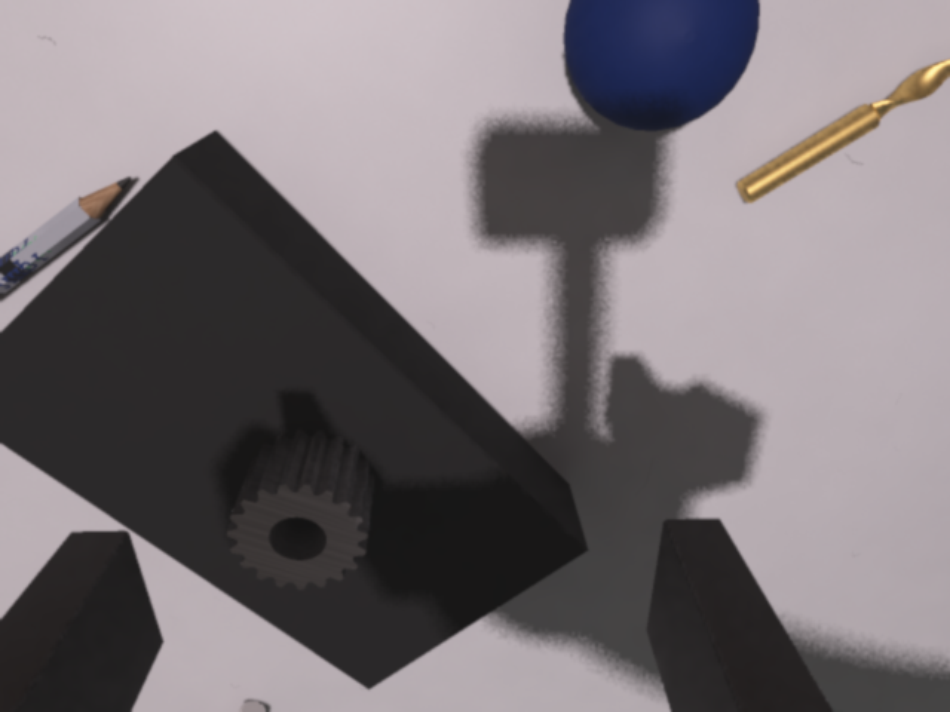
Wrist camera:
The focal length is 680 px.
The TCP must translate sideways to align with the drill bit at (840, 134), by 11 centimetres to the right.
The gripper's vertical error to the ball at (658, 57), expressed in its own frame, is 7 centimetres up.
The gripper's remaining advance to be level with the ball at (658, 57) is 7 centimetres.
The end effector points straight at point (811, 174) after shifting 11 centimetres to the right and 4 centimetres up.
